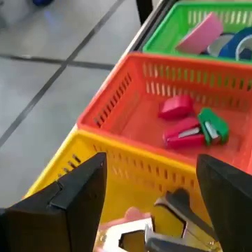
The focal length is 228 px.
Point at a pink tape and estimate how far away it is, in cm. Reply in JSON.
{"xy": [200, 33], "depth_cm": 26.9}
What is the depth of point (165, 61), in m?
0.244
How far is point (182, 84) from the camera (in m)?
0.252
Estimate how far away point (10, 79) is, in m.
2.002
